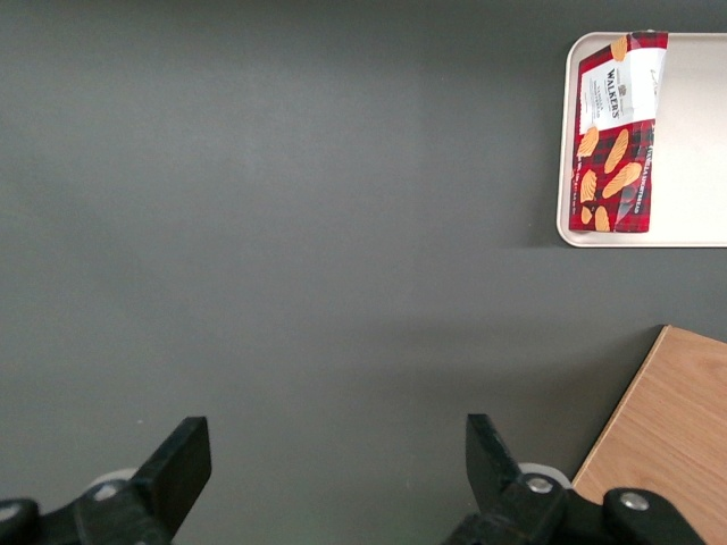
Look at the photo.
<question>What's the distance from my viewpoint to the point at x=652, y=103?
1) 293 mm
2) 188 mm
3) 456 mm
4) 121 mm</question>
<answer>3</answer>
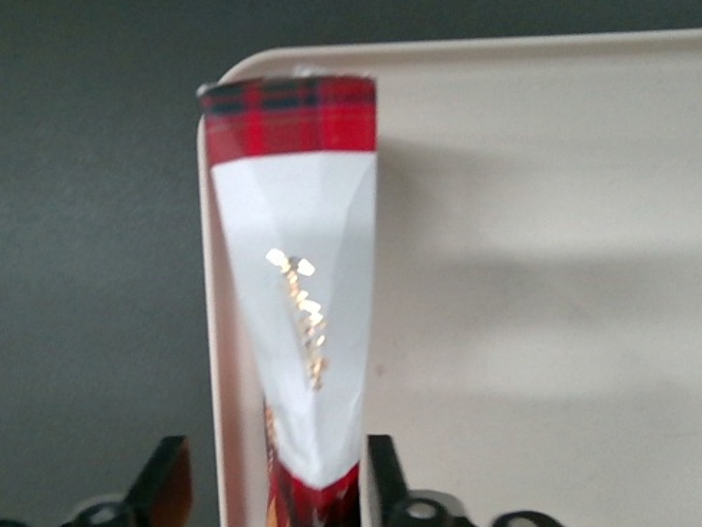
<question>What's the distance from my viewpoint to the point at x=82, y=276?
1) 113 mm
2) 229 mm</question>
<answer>2</answer>
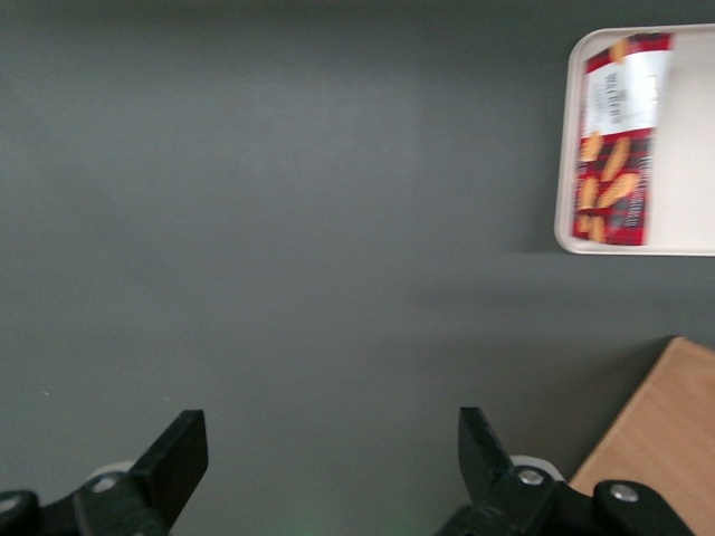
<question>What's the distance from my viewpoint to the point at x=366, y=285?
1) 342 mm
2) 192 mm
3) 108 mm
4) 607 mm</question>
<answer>4</answer>
